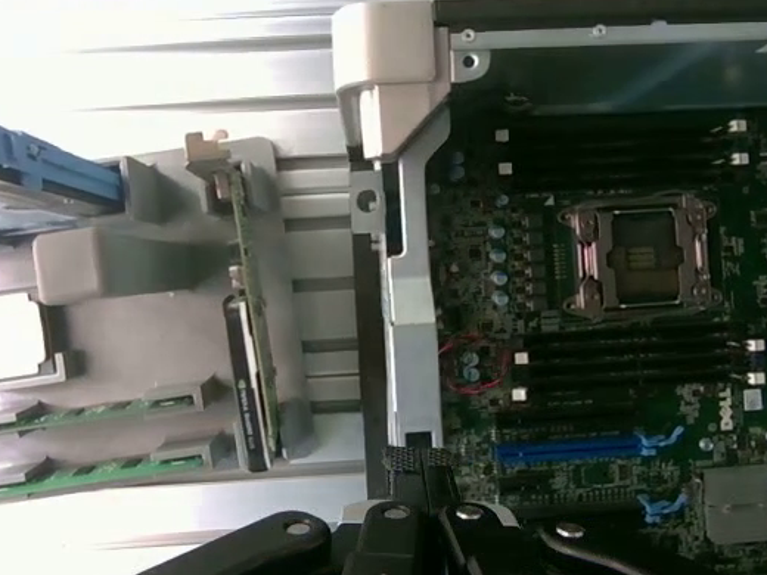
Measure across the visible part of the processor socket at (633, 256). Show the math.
Actual span ≈ 8.3 cm
Edge pixels: (577, 260), (706, 252)
Span in the image = √((706 − 577)² + (260 − 252)²) = 129 px
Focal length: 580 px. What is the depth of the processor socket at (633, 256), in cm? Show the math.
Depth = focal length × actual span ÷ span in the image = 580 × 8.3 ÷ 129 = 37.3 cm
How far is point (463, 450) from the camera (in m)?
0.361
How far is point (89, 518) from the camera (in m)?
0.370
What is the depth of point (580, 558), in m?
0.085
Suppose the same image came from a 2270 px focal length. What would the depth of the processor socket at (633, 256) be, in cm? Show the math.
Depth = focal length × actual span ÷ span in the image = 2270 × 8.3 ÷ 129 = 146.1 cm
